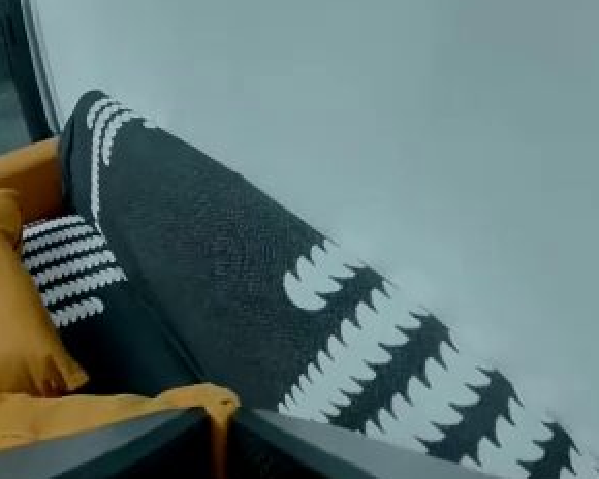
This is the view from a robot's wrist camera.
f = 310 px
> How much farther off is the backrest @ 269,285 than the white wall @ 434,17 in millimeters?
116 millimetres
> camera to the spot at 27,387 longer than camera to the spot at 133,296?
no
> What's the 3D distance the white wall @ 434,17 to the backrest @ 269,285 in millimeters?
246 millimetres
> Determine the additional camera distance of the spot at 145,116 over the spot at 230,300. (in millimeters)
169 millimetres
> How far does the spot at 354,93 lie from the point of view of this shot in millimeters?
239 millimetres
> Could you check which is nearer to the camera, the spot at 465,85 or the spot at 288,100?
the spot at 465,85
